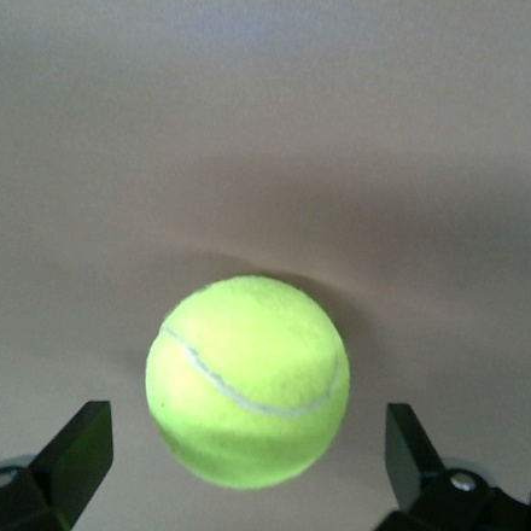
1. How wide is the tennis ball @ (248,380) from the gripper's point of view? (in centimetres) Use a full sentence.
The tennis ball @ (248,380) is approximately 6.4 centimeters in width.
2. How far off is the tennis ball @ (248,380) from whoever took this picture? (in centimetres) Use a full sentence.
Looking through the camera, the tennis ball @ (248,380) is about 13.4 centimeters away.
